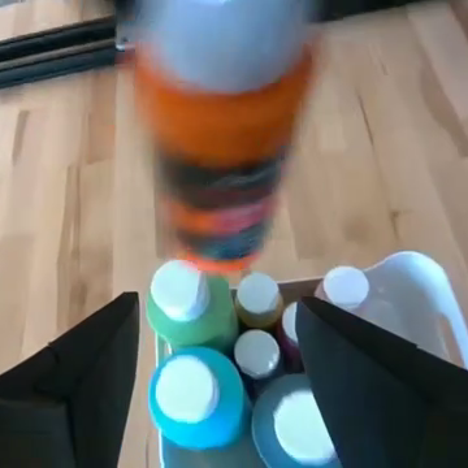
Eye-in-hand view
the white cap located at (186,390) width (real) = 28 mm
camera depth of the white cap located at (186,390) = 189 mm
